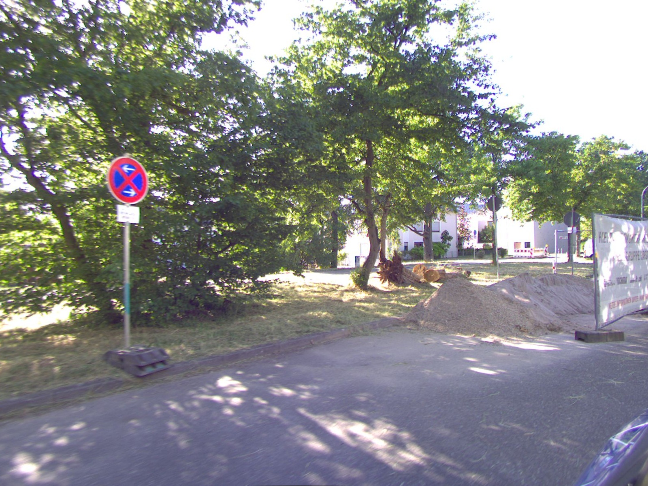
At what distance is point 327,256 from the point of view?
94.7ft

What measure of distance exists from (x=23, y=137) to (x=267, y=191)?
4479 mm

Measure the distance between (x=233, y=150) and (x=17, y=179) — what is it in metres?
3.73

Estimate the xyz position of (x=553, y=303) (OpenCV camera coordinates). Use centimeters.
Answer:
(501, 129, 917)

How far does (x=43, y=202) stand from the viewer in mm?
6941

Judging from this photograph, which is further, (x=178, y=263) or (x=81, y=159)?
(x=178, y=263)

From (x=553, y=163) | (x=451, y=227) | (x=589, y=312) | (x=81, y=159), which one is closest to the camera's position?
(x=81, y=159)

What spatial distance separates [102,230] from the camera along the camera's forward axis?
9.05 metres

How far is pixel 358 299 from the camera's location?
10517mm

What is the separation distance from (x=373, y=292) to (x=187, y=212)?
21.3 ft

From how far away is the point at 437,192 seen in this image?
14591 millimetres

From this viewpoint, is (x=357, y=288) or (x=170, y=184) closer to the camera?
(x=170, y=184)

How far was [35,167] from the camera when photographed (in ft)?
23.7

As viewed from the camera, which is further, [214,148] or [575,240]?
[575,240]

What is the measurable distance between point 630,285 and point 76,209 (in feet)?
34.6

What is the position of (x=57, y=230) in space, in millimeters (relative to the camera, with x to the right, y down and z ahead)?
(-5586, -253, 8106)

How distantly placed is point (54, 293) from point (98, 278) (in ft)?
3.73

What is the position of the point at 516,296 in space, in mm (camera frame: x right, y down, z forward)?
(3943, 1060, 8533)

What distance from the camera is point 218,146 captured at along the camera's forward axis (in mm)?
7848

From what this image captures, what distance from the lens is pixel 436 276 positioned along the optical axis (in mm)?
14687

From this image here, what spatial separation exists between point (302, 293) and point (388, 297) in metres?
2.71

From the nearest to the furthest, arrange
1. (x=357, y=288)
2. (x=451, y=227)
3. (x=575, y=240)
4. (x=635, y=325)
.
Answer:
(x=635, y=325)
(x=357, y=288)
(x=575, y=240)
(x=451, y=227)

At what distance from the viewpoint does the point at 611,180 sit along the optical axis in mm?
30486
